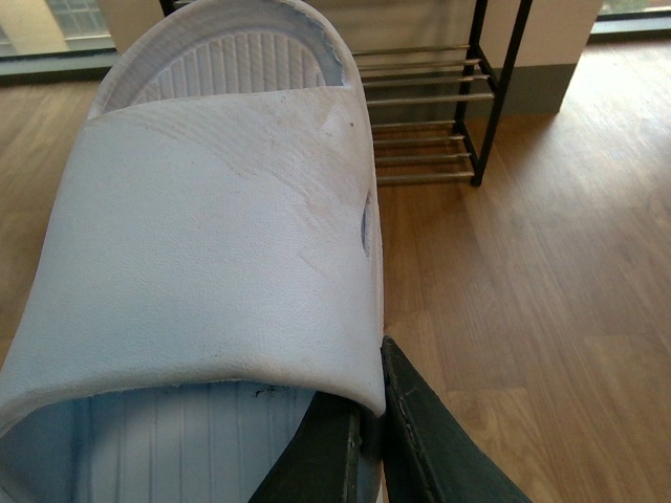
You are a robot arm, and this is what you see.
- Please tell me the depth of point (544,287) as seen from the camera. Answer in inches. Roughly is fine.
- approximately 25 in
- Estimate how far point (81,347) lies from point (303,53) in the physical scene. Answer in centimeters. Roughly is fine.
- approximately 9 cm
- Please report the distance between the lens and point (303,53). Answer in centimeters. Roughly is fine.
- approximately 11 cm
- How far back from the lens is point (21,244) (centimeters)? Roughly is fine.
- approximately 78 cm
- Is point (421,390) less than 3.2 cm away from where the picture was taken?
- no
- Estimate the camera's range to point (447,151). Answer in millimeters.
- approximately 863 mm
